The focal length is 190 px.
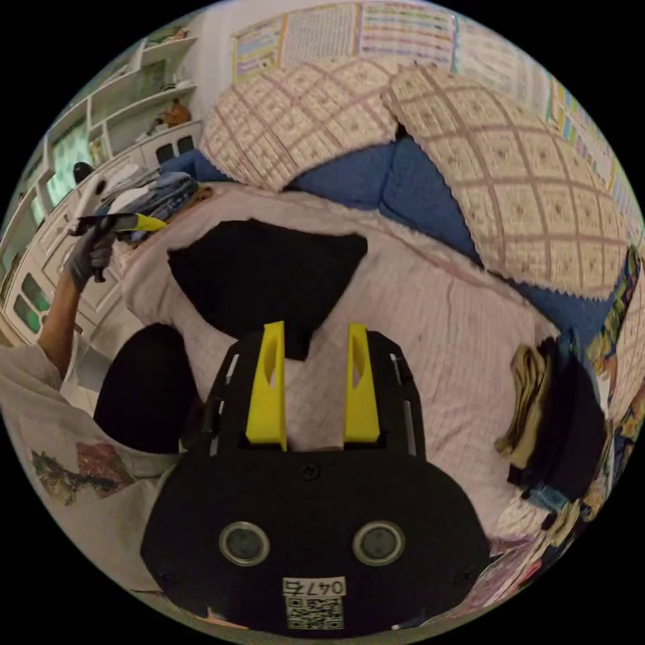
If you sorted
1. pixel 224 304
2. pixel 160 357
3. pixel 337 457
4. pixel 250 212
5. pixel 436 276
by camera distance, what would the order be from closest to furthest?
1. pixel 337 457
2. pixel 160 357
3. pixel 224 304
4. pixel 436 276
5. pixel 250 212

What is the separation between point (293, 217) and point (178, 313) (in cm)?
42.2

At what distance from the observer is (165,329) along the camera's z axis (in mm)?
304

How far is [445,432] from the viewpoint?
25.3 cm

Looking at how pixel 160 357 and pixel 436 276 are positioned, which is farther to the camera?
pixel 436 276

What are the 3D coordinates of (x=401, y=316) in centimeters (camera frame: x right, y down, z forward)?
(15.6, -2.0, 36.3)

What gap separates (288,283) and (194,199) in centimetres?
72.8

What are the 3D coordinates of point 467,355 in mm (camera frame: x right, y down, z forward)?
(301, 60, 325)

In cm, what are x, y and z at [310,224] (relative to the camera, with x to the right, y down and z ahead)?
(-3.8, -29.7, 50.7)

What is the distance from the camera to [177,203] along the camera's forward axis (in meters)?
0.572

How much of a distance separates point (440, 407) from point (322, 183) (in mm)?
720

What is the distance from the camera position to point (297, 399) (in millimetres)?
279

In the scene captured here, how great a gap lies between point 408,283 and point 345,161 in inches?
17.62

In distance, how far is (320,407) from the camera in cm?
27.3

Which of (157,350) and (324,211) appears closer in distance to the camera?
(157,350)

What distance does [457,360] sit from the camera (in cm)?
32.0

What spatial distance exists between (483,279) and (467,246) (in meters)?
0.107

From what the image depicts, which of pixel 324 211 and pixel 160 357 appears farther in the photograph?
pixel 324 211

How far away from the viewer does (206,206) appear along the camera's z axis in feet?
1.924

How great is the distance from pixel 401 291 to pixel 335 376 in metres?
0.239

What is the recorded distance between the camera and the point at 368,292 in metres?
0.388

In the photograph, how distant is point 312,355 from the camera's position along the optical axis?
314 millimetres

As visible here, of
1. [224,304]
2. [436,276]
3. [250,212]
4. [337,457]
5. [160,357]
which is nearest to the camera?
[337,457]
